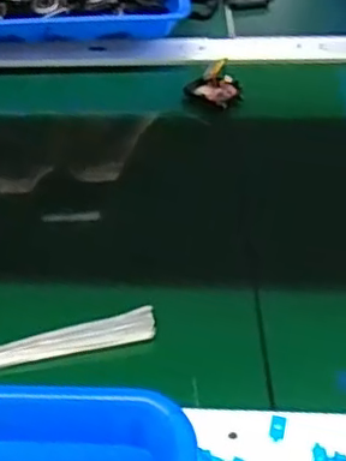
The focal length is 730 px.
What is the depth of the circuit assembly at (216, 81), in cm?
63.1
